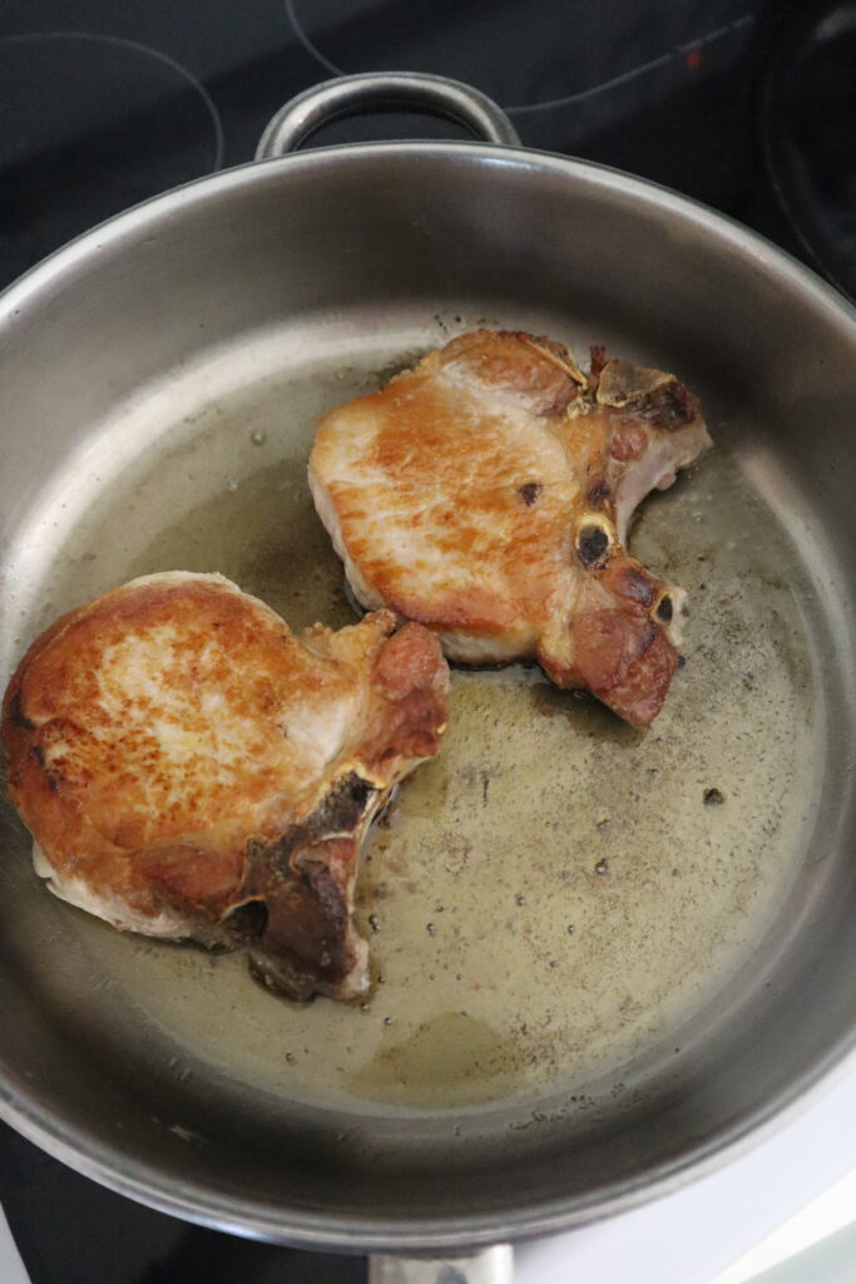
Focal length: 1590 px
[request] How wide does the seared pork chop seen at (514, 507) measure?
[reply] around 4.2 inches
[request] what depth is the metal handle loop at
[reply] around 22.4 inches
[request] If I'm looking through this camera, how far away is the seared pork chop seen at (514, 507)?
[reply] around 20.6 inches
